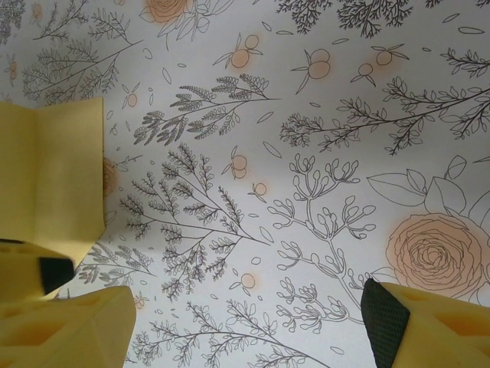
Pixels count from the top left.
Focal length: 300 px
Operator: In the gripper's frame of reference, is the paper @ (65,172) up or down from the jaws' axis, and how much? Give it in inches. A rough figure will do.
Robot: 1 inch down.
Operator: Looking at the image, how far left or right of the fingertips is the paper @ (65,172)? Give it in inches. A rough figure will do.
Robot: 6 inches left.
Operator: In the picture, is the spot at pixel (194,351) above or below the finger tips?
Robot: The spot at pixel (194,351) appears below the finger tips in the picture.
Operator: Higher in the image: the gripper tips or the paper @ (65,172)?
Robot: The paper @ (65,172) is higher in the image.
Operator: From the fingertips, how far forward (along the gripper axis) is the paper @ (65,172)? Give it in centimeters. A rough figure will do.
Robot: 17 centimeters.
